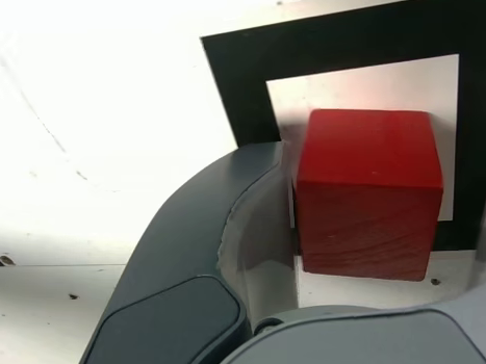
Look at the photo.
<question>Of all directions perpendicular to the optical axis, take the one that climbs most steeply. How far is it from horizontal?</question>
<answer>about 42 degrees</answer>
